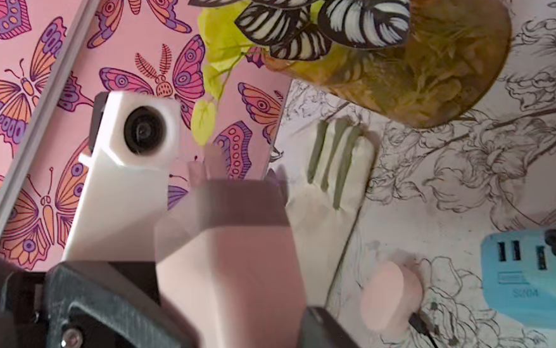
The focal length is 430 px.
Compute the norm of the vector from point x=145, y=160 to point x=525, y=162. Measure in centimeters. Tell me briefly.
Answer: The segment joining point x=145, y=160 and point x=525, y=162 has a length of 32.3cm.
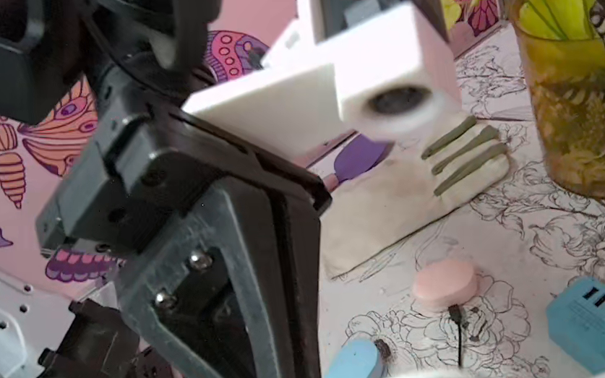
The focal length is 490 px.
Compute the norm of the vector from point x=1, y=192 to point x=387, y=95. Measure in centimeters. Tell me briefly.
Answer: The segment joining point x=1, y=192 and point x=387, y=95 has a length of 67.3cm.
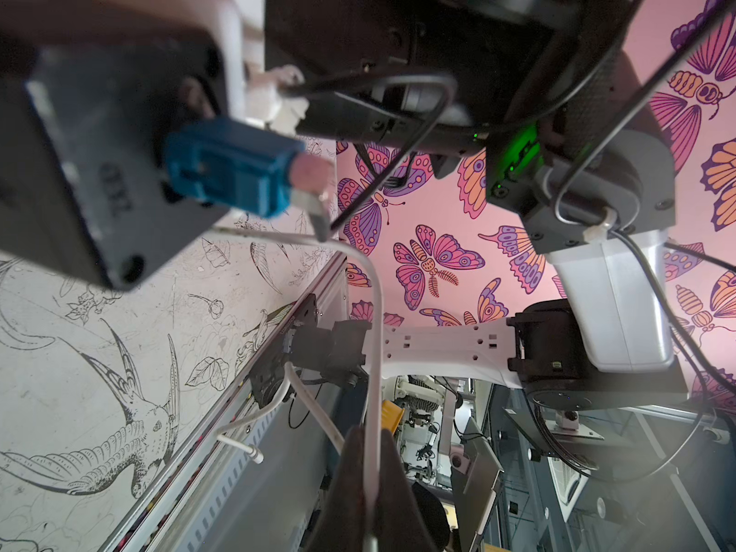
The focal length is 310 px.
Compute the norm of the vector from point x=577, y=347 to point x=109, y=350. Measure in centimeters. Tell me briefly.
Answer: The segment joining point x=577, y=347 and point x=109, y=350 has a length of 39.3cm.
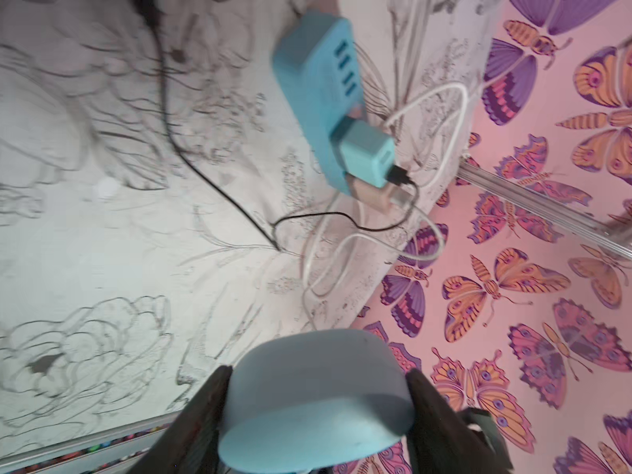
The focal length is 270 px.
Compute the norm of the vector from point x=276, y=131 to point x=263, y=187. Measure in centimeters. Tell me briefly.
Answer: The segment joining point x=276, y=131 and point x=263, y=187 has a length of 4.5cm.
